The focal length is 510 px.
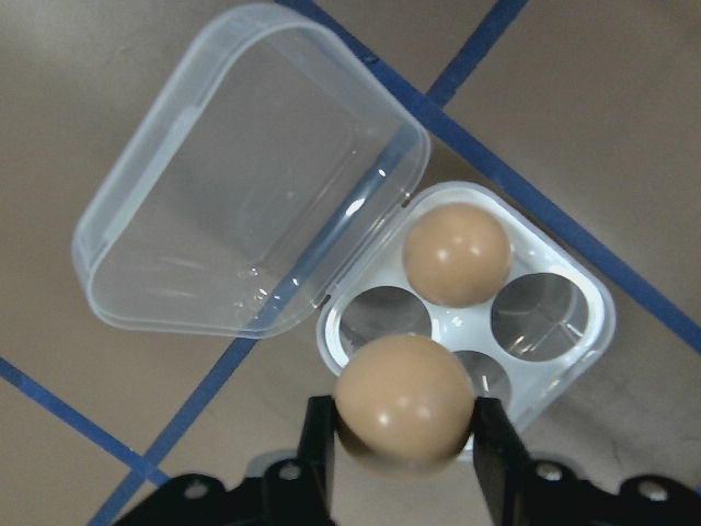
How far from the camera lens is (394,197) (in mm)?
241

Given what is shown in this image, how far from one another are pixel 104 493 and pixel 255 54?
258 millimetres

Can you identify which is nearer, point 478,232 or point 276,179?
point 478,232

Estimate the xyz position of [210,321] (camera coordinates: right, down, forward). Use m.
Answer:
(-0.076, 0.030, 0.265)

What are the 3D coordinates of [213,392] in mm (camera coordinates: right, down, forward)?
(-77, 70, 275)

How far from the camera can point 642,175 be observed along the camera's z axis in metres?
0.238

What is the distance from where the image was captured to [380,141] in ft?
0.785

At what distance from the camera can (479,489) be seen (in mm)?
281

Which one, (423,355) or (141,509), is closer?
(141,509)

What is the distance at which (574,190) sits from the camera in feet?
0.792

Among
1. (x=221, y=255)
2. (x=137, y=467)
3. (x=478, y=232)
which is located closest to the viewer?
(x=478, y=232)

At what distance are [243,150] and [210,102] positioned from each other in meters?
0.027

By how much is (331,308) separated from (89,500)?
20.2cm

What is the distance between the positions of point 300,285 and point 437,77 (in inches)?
4.67

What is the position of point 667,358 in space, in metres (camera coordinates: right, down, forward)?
(0.160, 0.049, 0.259)

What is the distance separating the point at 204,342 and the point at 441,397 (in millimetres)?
164

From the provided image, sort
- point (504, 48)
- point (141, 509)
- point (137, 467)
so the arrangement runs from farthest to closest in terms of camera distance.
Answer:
1. point (137, 467)
2. point (504, 48)
3. point (141, 509)

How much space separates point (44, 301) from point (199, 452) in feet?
0.382

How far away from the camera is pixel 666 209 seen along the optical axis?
24.1cm

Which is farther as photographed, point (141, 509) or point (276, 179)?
point (276, 179)

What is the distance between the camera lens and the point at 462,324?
0.224 m

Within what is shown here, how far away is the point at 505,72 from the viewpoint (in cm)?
23.1

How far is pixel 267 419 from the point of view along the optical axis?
278 mm
